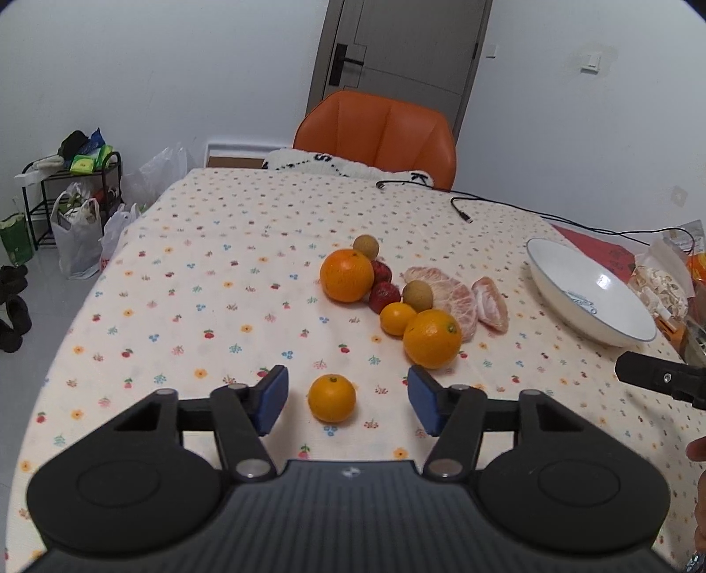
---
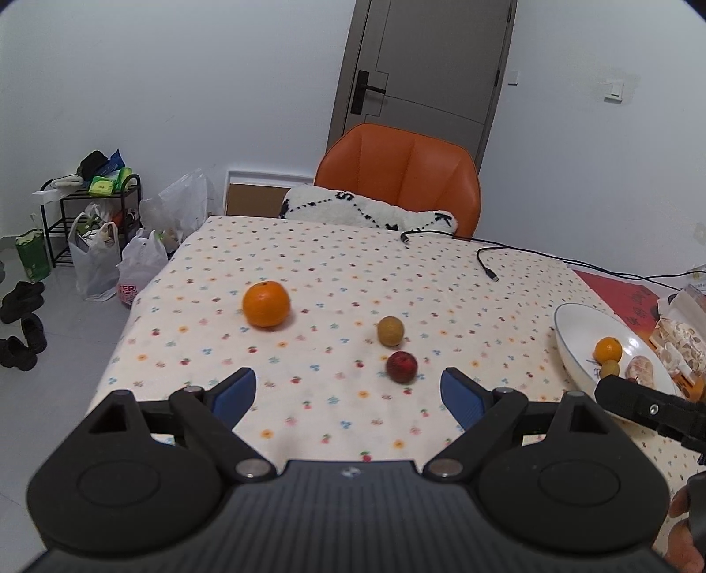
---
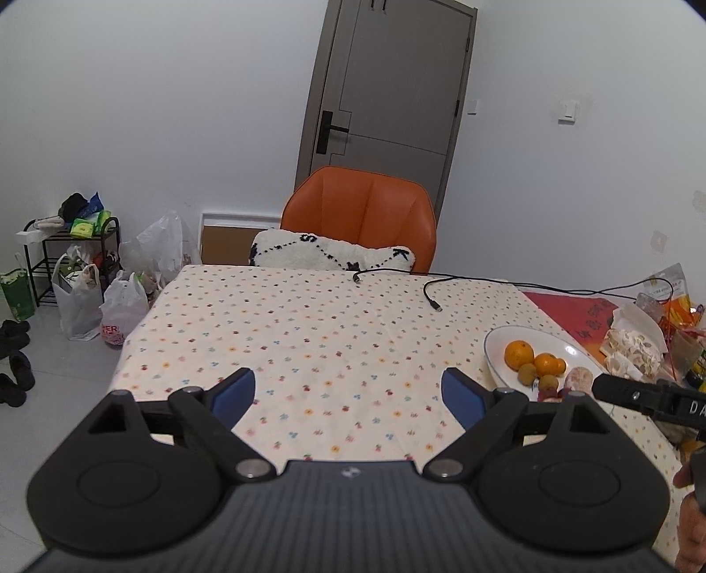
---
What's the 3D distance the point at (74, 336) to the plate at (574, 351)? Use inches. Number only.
75.9
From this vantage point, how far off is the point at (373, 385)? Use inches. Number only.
13.8
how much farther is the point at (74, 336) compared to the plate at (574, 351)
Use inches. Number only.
31.9
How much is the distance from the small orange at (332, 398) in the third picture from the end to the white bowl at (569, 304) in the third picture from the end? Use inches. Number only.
9.8
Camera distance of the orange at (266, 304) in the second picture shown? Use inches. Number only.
10.6
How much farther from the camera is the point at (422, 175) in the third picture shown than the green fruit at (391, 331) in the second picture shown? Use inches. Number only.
59.3
